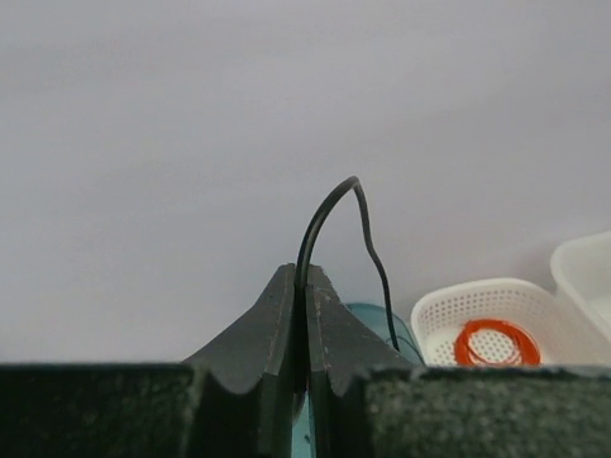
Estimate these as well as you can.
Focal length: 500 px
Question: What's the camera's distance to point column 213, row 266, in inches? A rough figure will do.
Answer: 28 in

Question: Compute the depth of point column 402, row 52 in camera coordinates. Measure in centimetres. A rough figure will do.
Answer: 58 cm

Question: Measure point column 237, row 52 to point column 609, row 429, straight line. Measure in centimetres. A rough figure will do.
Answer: 56 cm

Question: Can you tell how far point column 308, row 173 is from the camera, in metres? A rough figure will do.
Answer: 0.66 m

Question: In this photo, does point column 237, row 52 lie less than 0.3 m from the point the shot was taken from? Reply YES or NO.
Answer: NO

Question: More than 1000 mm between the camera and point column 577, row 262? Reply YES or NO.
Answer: NO

